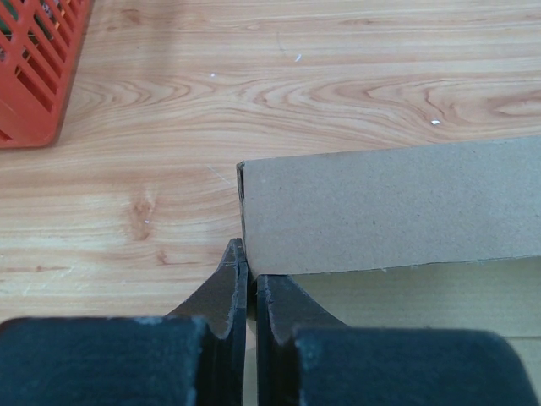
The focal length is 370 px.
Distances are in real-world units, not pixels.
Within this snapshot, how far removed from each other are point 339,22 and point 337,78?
5.5 centimetres

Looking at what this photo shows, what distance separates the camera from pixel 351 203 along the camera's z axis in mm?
129

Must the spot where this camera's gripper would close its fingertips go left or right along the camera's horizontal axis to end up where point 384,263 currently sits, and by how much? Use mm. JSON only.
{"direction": "right", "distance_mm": 44}

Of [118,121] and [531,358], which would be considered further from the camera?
[118,121]

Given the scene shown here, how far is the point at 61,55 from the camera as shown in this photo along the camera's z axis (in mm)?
249

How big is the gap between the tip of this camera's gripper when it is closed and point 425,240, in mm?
65

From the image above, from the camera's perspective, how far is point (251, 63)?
10.66 inches

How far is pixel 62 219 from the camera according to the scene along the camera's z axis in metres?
0.226

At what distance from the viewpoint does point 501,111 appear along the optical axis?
24.5 cm

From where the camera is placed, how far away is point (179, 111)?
0.256 m

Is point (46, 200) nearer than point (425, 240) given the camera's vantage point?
No

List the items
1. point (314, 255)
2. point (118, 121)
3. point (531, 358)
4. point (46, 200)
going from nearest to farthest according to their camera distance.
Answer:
point (314, 255) < point (531, 358) < point (46, 200) < point (118, 121)

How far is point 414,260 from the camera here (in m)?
0.121

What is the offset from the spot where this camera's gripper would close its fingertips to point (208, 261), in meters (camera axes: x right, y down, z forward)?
(-0.029, 0.015, 0.063)

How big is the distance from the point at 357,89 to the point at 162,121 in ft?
0.450

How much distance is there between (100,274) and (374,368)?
21.2cm

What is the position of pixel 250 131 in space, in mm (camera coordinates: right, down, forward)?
(-14, -48, 246)

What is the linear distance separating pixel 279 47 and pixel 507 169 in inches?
7.55

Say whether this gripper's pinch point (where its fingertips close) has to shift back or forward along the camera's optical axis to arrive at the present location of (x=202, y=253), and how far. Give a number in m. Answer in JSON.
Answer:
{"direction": "forward", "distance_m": 0.065}

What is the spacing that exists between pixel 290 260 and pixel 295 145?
5.29 inches

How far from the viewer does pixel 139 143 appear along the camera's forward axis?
0.809 feet

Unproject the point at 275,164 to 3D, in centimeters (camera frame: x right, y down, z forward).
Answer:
(0.2, -1.4, 13.5)

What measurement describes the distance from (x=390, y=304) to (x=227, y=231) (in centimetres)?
10.0

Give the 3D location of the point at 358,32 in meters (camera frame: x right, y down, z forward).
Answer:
(0.066, -0.128, 0.278)

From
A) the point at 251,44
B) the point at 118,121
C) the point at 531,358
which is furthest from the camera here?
the point at 251,44

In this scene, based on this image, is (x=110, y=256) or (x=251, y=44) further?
(x=251, y=44)

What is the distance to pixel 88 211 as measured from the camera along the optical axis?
227mm
